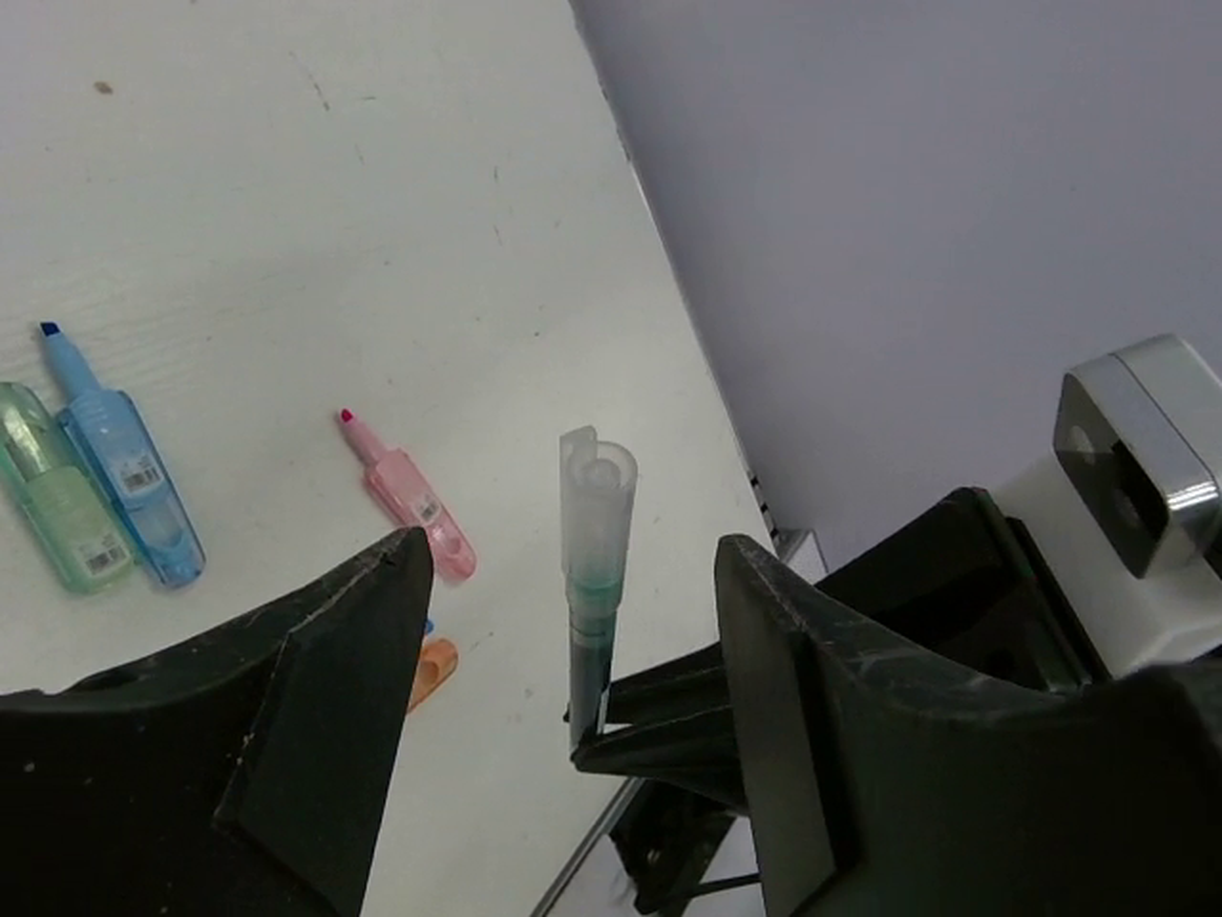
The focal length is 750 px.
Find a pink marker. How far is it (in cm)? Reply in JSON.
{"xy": [396, 482], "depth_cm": 39.6}
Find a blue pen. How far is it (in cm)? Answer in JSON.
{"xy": [104, 425], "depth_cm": 29.6}
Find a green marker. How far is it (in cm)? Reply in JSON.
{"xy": [83, 539], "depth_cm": 28.4}
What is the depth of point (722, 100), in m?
0.62
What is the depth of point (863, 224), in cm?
61.1
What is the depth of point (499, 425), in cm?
47.3
